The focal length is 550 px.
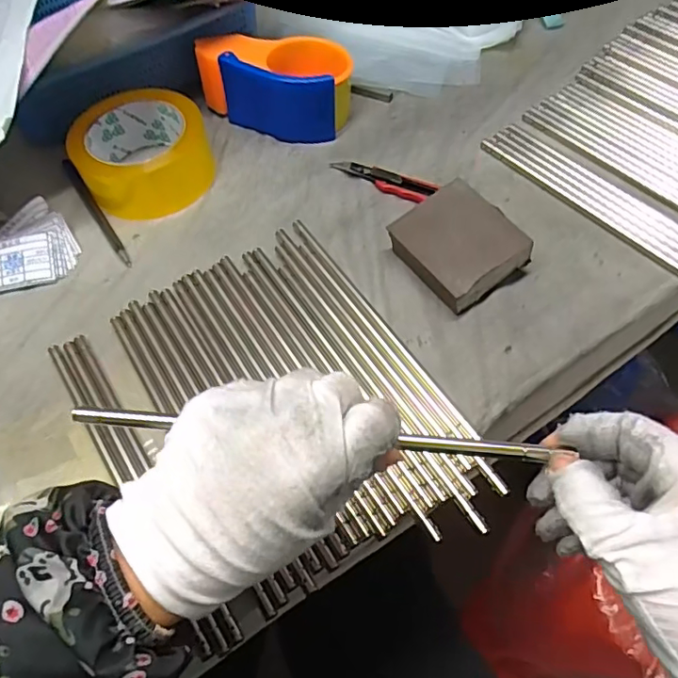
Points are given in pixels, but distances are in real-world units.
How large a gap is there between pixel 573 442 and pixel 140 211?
14.41 inches

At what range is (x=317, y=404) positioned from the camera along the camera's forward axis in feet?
0.736

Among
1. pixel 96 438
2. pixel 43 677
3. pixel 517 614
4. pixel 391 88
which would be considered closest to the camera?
pixel 43 677

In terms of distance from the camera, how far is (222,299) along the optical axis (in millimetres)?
405

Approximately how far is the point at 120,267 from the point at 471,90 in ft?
1.153

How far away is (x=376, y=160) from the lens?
1.565 feet

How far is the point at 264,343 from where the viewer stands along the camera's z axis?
1.256 feet

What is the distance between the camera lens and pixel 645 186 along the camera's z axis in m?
0.449

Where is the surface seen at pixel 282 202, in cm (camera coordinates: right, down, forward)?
(-4.6, -11.2, 45.3)

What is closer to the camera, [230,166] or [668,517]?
[668,517]

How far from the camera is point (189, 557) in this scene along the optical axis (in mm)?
209

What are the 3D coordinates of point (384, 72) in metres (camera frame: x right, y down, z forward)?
(0.045, -0.264, 0.545)

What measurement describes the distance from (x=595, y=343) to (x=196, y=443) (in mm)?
283

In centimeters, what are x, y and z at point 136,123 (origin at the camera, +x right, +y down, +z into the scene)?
(-17.7, -18.8, 48.1)

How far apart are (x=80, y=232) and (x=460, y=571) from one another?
0.636 metres

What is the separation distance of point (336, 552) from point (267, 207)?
27.4 cm

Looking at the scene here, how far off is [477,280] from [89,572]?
0.283m

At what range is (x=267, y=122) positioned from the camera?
0.490 metres

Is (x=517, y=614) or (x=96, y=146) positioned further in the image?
(x=517, y=614)

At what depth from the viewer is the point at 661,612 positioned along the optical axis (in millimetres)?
206

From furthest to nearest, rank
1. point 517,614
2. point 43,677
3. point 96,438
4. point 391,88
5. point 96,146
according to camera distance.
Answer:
point 517,614 → point 391,88 → point 96,146 → point 96,438 → point 43,677

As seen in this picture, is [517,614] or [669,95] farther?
[517,614]

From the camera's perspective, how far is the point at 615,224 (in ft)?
1.389
